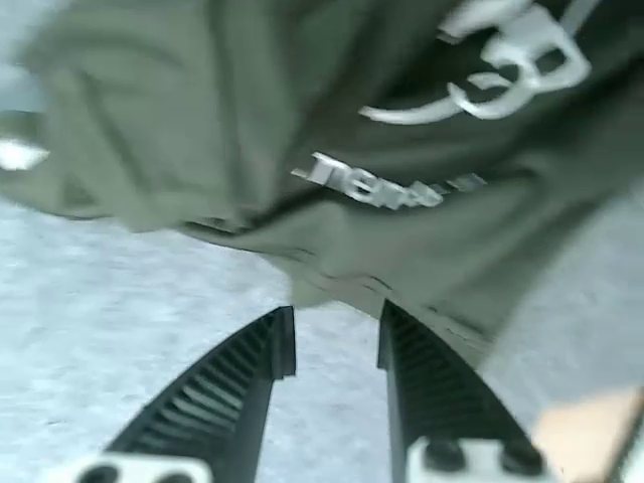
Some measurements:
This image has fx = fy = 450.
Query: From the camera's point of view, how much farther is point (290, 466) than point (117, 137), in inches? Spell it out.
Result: Three inches.
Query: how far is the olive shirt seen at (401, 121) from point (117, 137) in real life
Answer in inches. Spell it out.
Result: Four inches.
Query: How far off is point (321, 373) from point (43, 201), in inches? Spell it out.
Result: Six inches.
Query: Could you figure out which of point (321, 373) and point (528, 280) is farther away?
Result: Point (321, 373).
